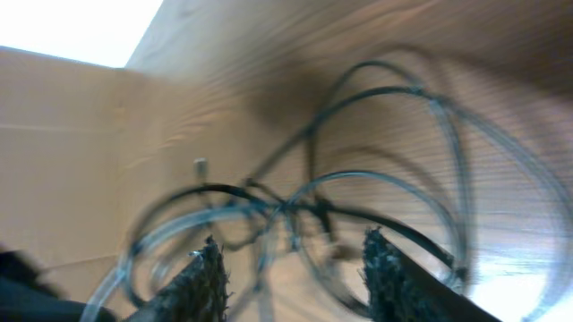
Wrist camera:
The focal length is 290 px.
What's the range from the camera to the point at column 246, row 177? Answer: 38.7 cm
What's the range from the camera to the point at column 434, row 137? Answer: 20.8 cm
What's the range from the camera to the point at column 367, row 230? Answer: 24.9 cm
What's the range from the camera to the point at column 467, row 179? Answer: 19.1 cm
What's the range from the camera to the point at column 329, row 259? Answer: 28.1 cm
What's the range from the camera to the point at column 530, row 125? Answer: 16.7 cm
